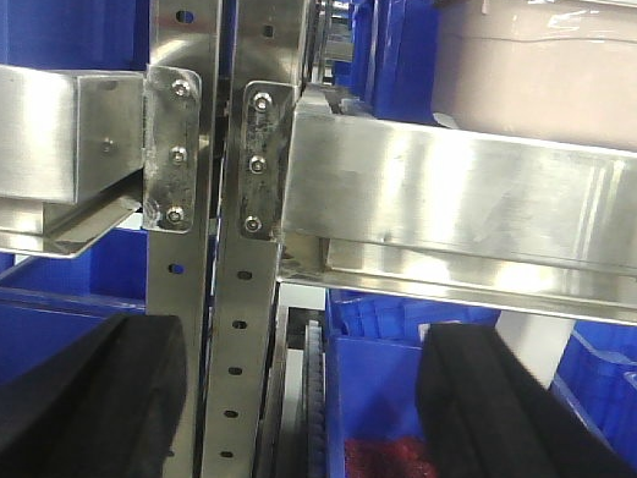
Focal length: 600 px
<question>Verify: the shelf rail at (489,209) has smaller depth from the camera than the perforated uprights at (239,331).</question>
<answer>Yes.</answer>
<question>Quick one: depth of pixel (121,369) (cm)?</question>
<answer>Approx. 9.6 cm.</answer>
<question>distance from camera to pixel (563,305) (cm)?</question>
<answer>Approx. 37.1 cm.</answer>
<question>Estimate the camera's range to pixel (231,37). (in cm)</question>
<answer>Approx. 42.1 cm.</answer>
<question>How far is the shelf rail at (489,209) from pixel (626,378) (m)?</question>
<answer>Approx. 0.747 m.</answer>
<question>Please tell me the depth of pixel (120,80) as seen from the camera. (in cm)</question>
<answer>Approx. 37.8 cm.</answer>
